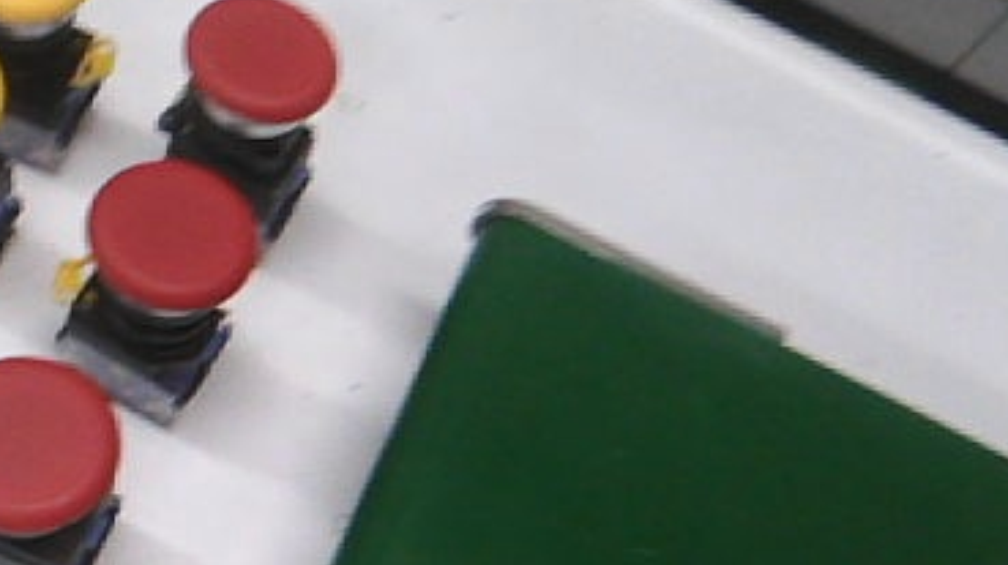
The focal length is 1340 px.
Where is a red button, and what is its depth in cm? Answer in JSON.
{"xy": [25, 432], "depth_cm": 26.9}
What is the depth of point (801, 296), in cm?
42.6
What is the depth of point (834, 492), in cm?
32.0
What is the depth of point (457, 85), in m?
0.427
